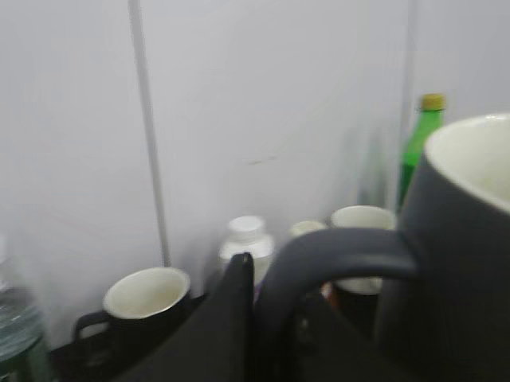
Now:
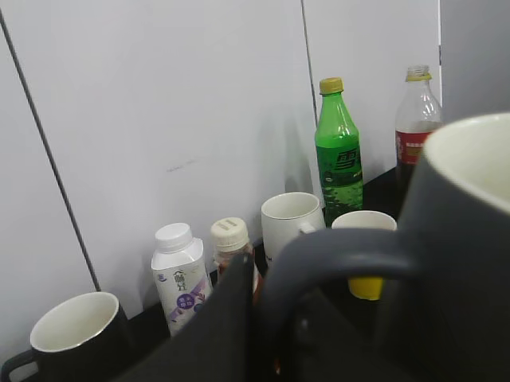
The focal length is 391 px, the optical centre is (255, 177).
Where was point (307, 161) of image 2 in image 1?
[385, 175]
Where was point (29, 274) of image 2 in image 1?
[111, 239]
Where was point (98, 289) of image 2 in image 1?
[167, 265]
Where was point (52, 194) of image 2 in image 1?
[142, 169]
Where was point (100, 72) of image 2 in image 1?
[203, 60]
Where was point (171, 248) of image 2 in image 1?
[242, 240]
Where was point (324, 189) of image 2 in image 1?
[400, 207]
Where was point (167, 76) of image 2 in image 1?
[263, 72]
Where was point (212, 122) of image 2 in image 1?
[297, 123]
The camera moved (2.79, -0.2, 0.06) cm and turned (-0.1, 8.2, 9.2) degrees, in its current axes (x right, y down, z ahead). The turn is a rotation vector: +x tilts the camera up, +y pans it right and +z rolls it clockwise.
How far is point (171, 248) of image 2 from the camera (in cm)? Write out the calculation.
In image 1: (242, 240)
Lens distortion: small
Without the rotation = (242, 240) rotated by (0.1, -8.2, -9.2) degrees = (196, 246)
Parallax in x = 196 − 171 = 25 px
Pixels from centre = 196 − 255 = -59 px
Depth = (focal length × move right − pixels from centre × move ahead) ÷ parallax = (391 × 2.79 − (-59) × 0.06) ÷ 25 = (1090.89 − (-3.54)) ÷ 25 = 1094.43 ÷ 25 = 43.8 cm
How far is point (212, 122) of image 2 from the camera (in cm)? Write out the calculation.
In image 1: (297, 123)
Lens distortion: small
Without the rotation = (297, 123) rotated by (0.1, -8.2, -9.2) degrees = (232, 121)
Parallax in x = 232 − 212 = 20 px
Pixels from centre = 232 − 255 = -23 px
Depth = (focal length × move right − pixels from centre × move ahead) ÷ parallax = (391 × 2.79 − (-23) × 0.06) ÷ 20 = (1090.89 − (-1.38)) ÷ 20 = 1092.27 ÷ 20 = 54.6 cm
